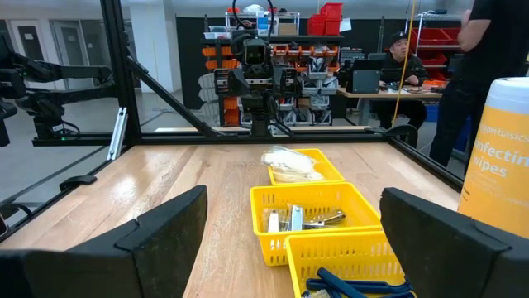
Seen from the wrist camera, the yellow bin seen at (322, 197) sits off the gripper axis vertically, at 15.1 centimetres down.
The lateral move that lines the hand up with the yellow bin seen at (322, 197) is 7.5 centimetres right.
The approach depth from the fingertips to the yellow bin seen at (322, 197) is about 25.6 centimetres.
